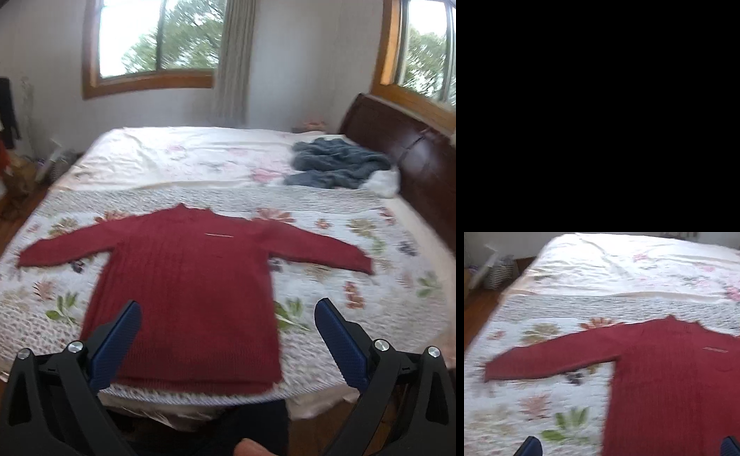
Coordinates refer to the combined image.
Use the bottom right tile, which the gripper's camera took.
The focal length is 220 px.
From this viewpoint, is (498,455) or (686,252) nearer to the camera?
(498,455)

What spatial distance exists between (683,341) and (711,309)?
29.8 centimetres

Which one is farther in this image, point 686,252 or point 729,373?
point 686,252

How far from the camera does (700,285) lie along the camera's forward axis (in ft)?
3.277

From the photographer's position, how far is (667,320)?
0.767 meters

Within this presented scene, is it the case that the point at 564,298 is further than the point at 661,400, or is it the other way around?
the point at 564,298

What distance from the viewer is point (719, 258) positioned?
124.3 cm

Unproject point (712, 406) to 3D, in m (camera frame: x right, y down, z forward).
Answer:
(0.284, 0.155, 0.491)

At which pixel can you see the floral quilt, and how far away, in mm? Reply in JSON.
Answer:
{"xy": [507, 401], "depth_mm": 524}

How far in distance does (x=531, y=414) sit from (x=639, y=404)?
0.883 ft

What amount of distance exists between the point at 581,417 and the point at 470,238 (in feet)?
8.710

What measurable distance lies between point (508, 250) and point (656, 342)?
7.363 feet

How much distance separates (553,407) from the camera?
20.27 inches

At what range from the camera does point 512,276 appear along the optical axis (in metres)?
2.154

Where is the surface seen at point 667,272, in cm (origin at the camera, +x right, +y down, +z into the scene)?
(34.1, -40.0, 110.2)

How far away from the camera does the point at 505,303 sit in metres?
0.919

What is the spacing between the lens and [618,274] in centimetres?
107.3

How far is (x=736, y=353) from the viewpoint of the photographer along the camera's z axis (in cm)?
62.3
